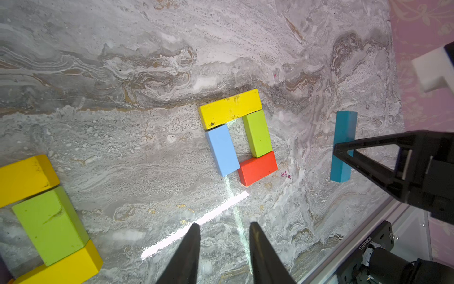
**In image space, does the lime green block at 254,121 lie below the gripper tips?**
no

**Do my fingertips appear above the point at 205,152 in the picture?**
no

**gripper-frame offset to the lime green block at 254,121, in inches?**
1.7 inches right / 0.3 inches up / 6.0 inches forward

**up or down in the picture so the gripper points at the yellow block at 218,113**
up

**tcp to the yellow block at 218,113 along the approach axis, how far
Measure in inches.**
5.4 inches

